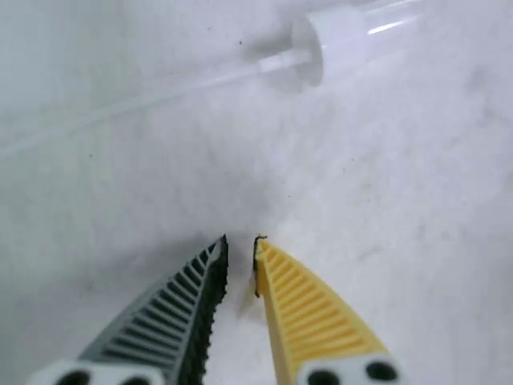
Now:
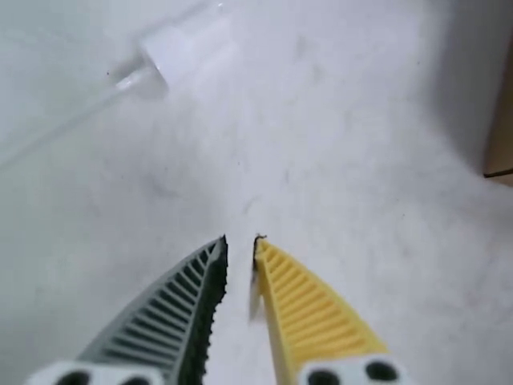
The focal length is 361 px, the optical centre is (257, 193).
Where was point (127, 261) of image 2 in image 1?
hidden
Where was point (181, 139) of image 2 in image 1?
[310, 146]
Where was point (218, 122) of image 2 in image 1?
[359, 137]
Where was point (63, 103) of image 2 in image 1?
[181, 64]
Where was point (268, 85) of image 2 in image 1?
[429, 108]
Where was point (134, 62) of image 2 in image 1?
[275, 38]
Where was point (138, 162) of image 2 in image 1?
[253, 160]
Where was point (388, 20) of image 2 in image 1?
out of view
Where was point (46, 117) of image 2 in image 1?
[157, 76]
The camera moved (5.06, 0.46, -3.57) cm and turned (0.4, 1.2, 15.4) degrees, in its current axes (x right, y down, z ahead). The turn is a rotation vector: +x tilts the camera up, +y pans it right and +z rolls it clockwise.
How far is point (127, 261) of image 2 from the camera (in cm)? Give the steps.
In image 1: hidden, so can't triangulate
Depth by eye: about 16.9 cm
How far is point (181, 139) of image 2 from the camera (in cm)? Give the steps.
In image 1: (310, 146)
Lens distortion: small
Without the rotation = (310, 146) rotated by (-0.4, -1.2, -15.4) degrees = (288, 137)
Parallax in x = 288 - 181 = 107 px
Pixels from centre = 288 - 257 = 31 px
Depth = (focal length * move right - pixels from centre * move ahead) / parallax = (361 * 5.06 - 31 * (-3.57)) / 107 = (1826.66 - (-110.67)) / 107 = 1937.33 / 107 = 18.1 cm
